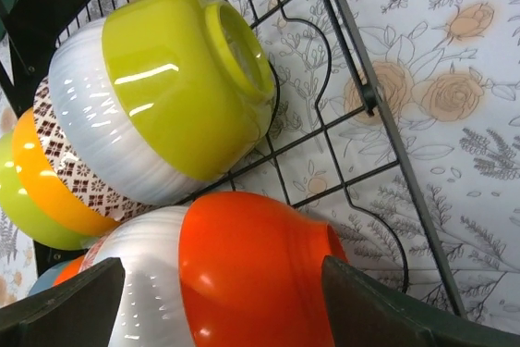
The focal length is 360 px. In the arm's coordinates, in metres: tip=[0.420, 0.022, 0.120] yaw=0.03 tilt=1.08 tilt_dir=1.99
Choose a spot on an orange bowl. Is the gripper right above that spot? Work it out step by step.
Orange bowl: pixel (252, 255)
Going straight down, the gripper lands at: (221, 265)
Gap right in the picture ~ 0.011 m
Gap up in the picture ~ 0.004 m
Picture right, in the arm's axes = (cos(yaw), sin(yaw)) = (cos(0.03), sin(0.03)) = (1.000, 0.030)
Picture up, in the arm's axes = (-sin(yaw), cos(yaw)) = (-0.030, 1.000)
Move = gap right * picture right + gap up * picture up = 0.011 * (1.000, 0.030) + 0.004 * (-0.030, 1.000) = (0.011, 0.004) m
Goal = tip + move = (0.420, 0.022) + (0.011, 0.004) = (0.431, 0.026) m
Distance to move = sqrt(0.011**2 + 0.004**2) = 0.012 m
Lined up (within 0.02 m)? 0.012 < 0.02, so yes
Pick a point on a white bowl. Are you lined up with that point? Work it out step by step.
White bowl: pixel (102, 133)
Going straight down, the gripper lands at: (221, 265)
Gap right in the picture ~ -0.068 m
Gap up in the picture ~ 0.065 m
Picture right, in the arm's axes = (cos(yaw), sin(yaw)) = (cos(0.03), sin(0.03)) = (1.000, 0.030)
Picture up, in the arm's axes = (-sin(yaw), cos(yaw)) = (-0.030, 1.000)
Move = gap right * picture right + gap up * picture up = -0.068 * (1.000, 0.030) + 0.065 * (-0.030, 1.000) = (-0.070, 0.063) m
Goal = tip + move = (0.420, 0.022) + (-0.070, 0.063) = (0.350, 0.085) m
Distance to move = sqrt((-0.070)**2 + 0.063**2) = 0.094 m
Lined up (within 0.02 m)? 0.094 >= 0.02, so no
